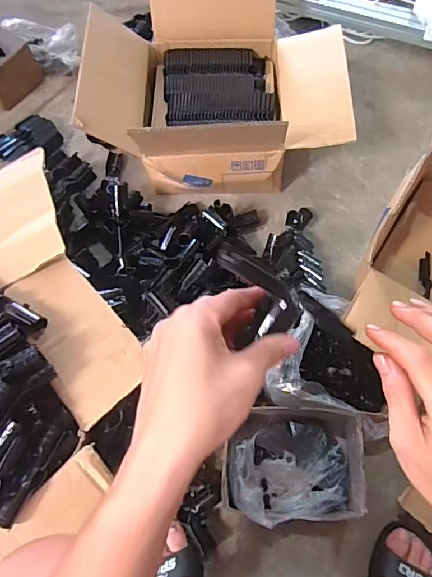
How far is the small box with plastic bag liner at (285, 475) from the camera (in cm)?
69.0
